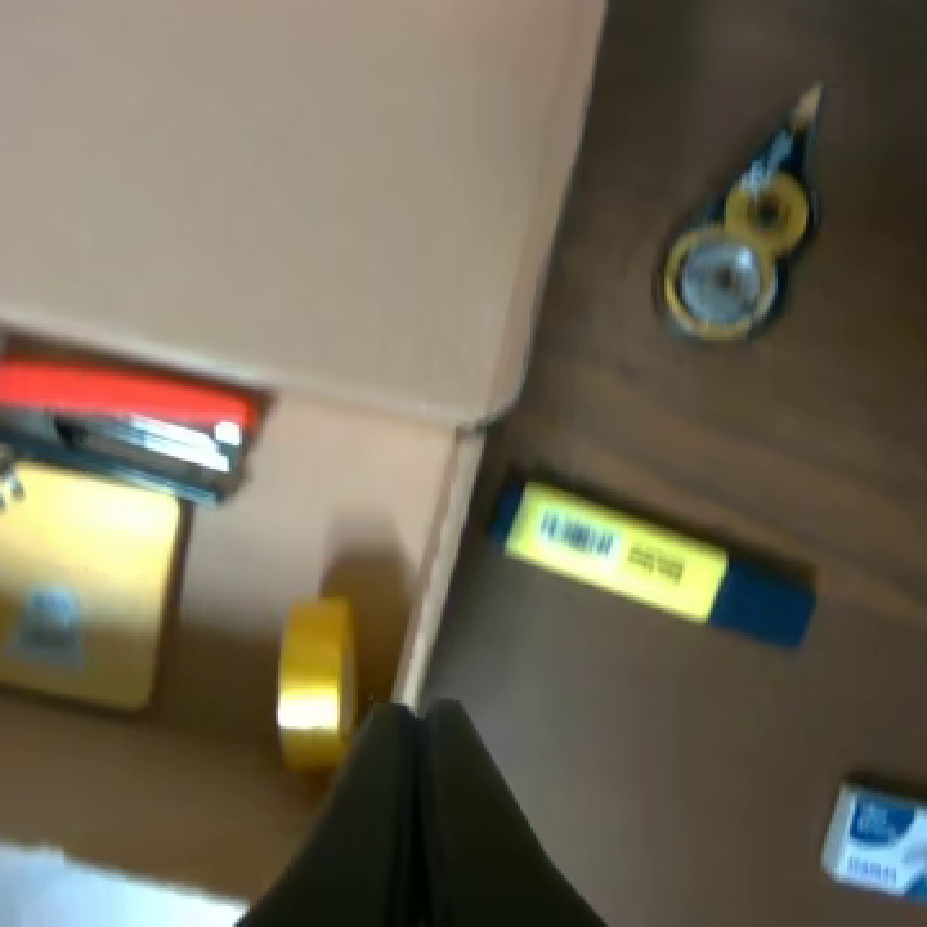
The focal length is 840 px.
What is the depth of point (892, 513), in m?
0.30
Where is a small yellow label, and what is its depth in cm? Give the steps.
Pixel: (578, 539)
Edges: (517, 516), (718, 589)
Apparent span = sqrt((718 - 517)^2 + (589 - 516)^2) = 214 px
True span ≈ 7.4 cm
Depth = focal length * true span / apparent span = 840 * 7.4 / 214 = 29.0 cm
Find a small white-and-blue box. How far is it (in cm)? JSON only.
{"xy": [915, 851], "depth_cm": 29.0}
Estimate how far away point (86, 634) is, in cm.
30.2
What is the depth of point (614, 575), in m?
0.29
